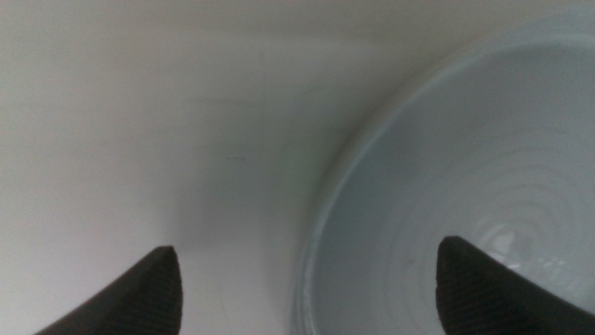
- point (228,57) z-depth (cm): 11
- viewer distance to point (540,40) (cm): 13
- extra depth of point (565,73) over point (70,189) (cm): 3
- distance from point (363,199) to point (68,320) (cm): 8
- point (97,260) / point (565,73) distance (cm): 16
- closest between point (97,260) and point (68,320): point (68,320)
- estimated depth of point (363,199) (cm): 13
